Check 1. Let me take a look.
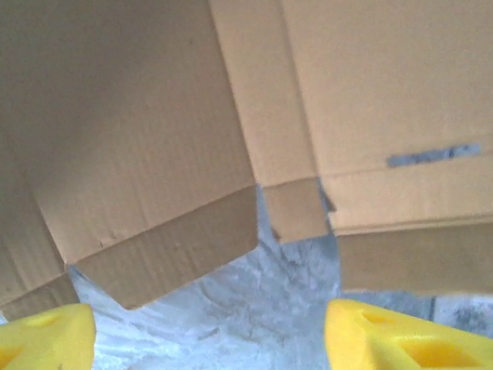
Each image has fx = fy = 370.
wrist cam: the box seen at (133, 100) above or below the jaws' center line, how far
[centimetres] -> 1.0cm up.
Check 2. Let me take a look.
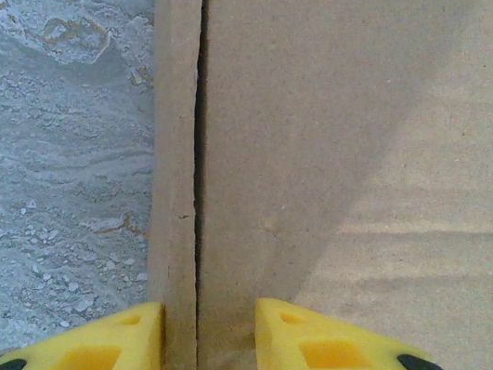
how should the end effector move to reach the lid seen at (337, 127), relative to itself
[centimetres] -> 4.9cm right, then 3.1cm up, then 6.6cm forward.
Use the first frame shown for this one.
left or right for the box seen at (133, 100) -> Left.
